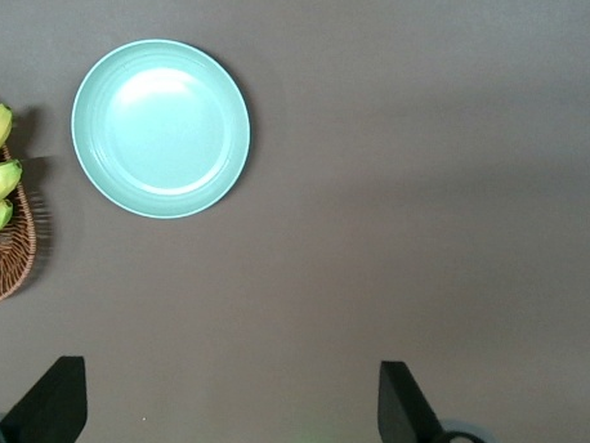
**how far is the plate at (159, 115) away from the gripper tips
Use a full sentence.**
From the fingertips, the distance to the plate comes to 17.6 inches.

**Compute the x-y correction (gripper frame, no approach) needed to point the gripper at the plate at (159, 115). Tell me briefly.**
You'd move 4.3 inches to the left and 4.9 inches up.

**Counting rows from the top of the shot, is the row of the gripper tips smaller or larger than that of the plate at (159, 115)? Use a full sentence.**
The row number is larger for the gripper tips.

